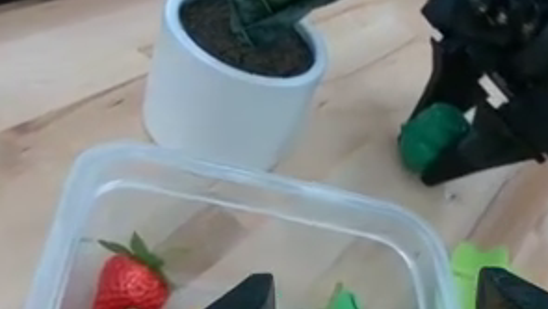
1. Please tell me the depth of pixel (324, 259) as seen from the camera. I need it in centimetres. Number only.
30.6
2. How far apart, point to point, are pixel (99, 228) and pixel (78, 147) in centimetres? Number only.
9.4
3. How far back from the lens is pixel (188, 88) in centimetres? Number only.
32.5
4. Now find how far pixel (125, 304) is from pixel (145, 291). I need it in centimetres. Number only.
1.0
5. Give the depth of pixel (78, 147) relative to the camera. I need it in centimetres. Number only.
34.0
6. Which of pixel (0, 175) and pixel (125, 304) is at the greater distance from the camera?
pixel (0, 175)
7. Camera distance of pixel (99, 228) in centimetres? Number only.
25.9
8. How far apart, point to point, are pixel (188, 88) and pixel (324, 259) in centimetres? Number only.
11.5
